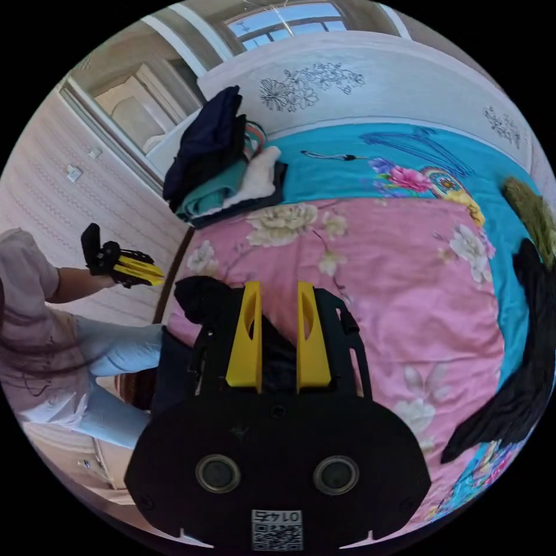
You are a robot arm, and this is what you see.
Q: Please report the distance between the lens and point column 322, row 175.
A: About 429 millimetres.
Q: What distance is there between point column 354, row 282 and point column 392, row 261?
A: About 81 millimetres.
Q: When you look at this photo, can you tell me which of the two, point column 269, row 285 or point column 392, row 261, is positioned farther away from the camera that took it?
A: Point column 269, row 285.
Q: Can you estimate how far point column 322, row 175 is from point column 269, row 285?
A: About 370 millimetres.
Q: What is the distance between point column 401, row 380 and point column 399, row 298, measured point to point?
A: About 127 millimetres.
Q: Depth estimate for point column 401, row 380, please.
A: About 172 millimetres.
Q: Estimate the camera's range to point column 354, row 282.
A: About 263 millimetres.
Q: Estimate the distance from the camera to point column 406, row 299.
A: About 214 millimetres.
